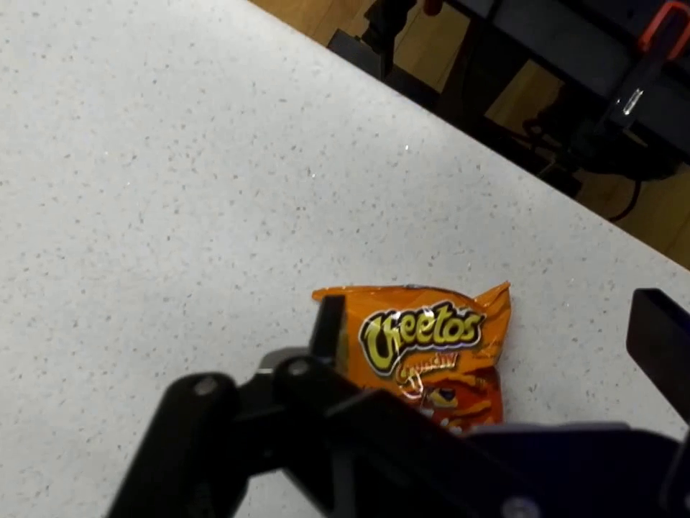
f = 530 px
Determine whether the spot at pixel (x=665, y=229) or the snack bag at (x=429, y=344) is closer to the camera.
The snack bag at (x=429, y=344)
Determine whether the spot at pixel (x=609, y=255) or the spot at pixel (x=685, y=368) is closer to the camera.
The spot at pixel (x=685, y=368)
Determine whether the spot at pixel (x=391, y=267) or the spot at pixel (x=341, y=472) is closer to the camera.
The spot at pixel (x=341, y=472)
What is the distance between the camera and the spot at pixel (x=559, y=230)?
12.5 inches
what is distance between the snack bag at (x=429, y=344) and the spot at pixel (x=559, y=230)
4.4 inches
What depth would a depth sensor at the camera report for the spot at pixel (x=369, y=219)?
12.8 inches
